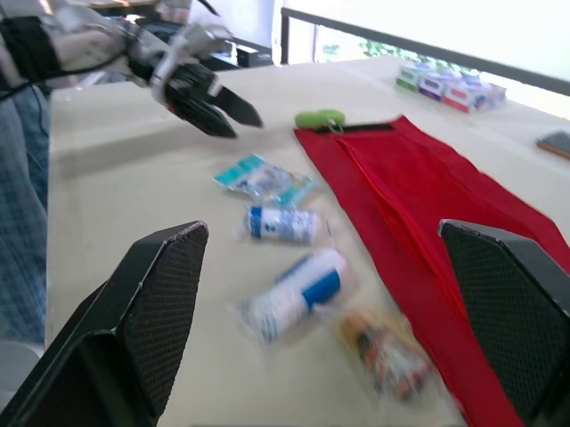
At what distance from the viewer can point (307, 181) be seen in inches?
15.14

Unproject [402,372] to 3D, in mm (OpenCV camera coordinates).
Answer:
(67, 91, 199)

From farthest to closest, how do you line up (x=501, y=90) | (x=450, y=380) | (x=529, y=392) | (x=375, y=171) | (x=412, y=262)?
(x=501, y=90)
(x=375, y=171)
(x=412, y=262)
(x=450, y=380)
(x=529, y=392)

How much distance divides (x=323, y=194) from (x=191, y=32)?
0.230 m

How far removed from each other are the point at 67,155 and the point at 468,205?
0.471 metres

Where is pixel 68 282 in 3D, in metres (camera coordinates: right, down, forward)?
(-0.176, 0.054, 0.276)

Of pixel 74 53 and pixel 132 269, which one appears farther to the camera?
pixel 74 53

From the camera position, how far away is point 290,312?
0.768 feet

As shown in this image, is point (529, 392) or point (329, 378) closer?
point (529, 392)

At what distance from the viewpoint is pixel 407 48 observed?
3.066ft

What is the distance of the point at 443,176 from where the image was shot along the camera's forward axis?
1.295ft

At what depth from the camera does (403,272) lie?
0.273 metres

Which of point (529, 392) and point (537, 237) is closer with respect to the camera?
point (529, 392)

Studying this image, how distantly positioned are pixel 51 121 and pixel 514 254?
60.6 centimetres

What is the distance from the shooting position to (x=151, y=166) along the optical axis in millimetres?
411

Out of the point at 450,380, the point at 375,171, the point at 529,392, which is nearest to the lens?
the point at 529,392

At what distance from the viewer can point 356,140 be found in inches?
18.37

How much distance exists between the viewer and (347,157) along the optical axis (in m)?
0.418

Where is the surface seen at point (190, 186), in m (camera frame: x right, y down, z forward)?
(-0.107, -0.032, 0.382)

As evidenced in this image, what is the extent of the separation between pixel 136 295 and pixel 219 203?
30.3cm

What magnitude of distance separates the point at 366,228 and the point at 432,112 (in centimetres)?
35.5

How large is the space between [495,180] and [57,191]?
0.498 meters

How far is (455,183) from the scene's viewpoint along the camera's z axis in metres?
0.384
